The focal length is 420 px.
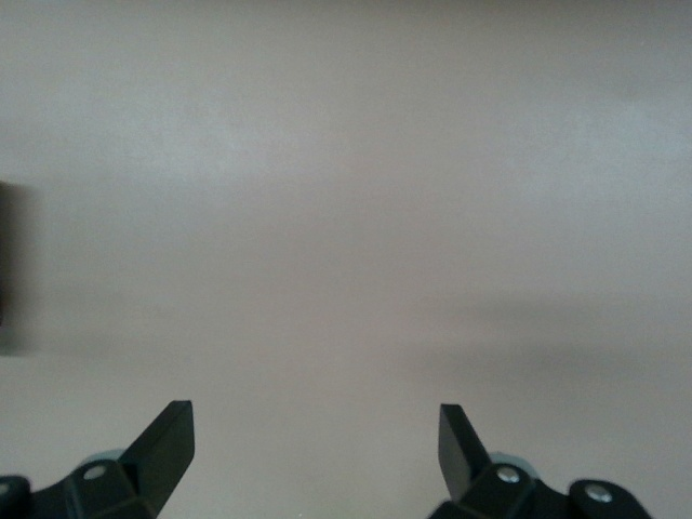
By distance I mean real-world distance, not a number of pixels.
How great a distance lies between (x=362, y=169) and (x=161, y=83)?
11.55 inches

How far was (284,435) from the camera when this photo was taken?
619 millimetres

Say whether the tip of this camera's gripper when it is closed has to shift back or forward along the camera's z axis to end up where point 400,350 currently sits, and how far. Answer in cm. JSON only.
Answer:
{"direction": "forward", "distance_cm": 43.2}

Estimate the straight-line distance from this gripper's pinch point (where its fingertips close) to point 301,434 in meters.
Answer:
0.498

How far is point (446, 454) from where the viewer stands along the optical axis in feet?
0.446

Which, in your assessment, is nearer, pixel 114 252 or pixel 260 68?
pixel 260 68

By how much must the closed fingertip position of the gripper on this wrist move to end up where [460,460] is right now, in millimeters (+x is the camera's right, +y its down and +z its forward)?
(43, -3, -44)

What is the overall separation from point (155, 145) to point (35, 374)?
0.389 metres

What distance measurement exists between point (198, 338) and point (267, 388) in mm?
123

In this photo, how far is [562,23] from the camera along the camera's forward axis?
0.532 m

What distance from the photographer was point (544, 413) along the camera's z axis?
1.974ft

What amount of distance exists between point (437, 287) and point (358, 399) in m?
0.200

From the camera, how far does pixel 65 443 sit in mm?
631

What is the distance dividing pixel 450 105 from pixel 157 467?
0.539 metres

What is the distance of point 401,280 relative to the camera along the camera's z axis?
58.3 centimetres

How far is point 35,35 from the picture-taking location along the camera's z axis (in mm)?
554

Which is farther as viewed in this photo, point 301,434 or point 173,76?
point 301,434

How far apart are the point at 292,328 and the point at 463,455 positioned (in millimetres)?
495

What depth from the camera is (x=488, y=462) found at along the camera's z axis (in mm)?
115

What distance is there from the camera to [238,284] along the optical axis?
1.937ft

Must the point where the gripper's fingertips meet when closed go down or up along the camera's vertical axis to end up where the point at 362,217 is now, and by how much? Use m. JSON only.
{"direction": "up", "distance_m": 0.119}

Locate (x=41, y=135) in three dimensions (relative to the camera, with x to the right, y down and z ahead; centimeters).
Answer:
(-42.3, -17.3, 57.1)

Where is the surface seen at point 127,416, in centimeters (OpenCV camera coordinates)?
(-33.3, 23.4, 62.3)

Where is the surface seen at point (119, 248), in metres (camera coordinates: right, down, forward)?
(-0.325, -0.018, 0.589)

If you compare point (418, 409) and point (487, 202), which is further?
point (418, 409)
